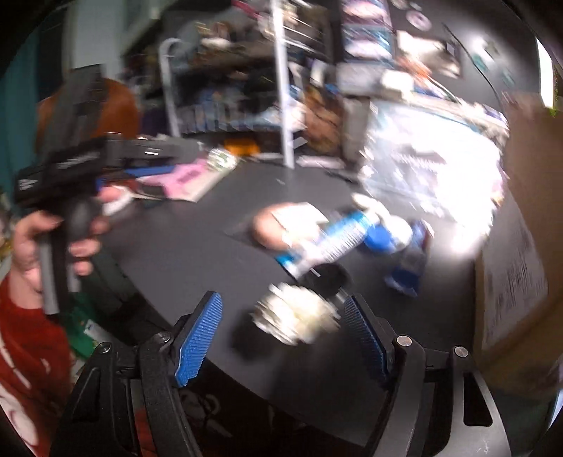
> If I drew a straight line from the white flower clip at (x=299, y=318) to the blue tube at (x=331, y=239), how long would it be?
1) 0.20 m
2) 0.10 m
3) 0.40 m
2
> If you stretched a string from the puff at (x=274, y=224) straight to the point at (x=234, y=319), how long would it be?
1) 0.26 m
2) 0.10 m
3) 0.16 m
4) 0.42 m
2
> Which of the point at (x=341, y=404) and the blue tube at (x=331, y=239) is at the front, depth-wise?
1) the point at (x=341, y=404)
2) the blue tube at (x=331, y=239)
1
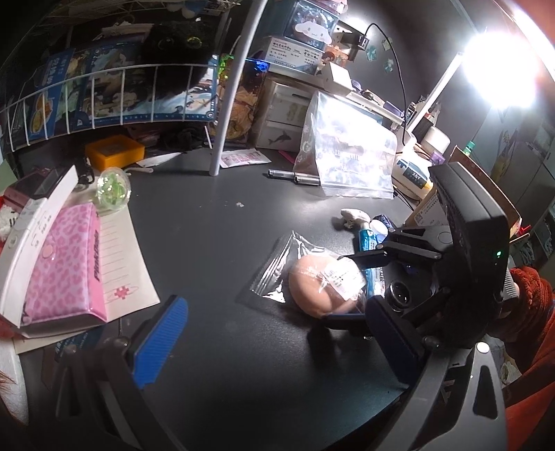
> If I drew a straight line from the orange box at (x=114, y=151) to the lined note sheet at (x=125, y=264), how long would it be?
1) 0.17 m
2) 0.24 m
1
> If you stretched a string from the point at (x=184, y=181) straight to the point at (x=292, y=393), how long would it be?
1) 0.16 m
2) 0.44 m
3) 0.26 m
3
> Which of the lined note sheet at (x=125, y=264) and the orange box at (x=114, y=151) is at the front, depth-wise?
1) the lined note sheet
2) the orange box
1
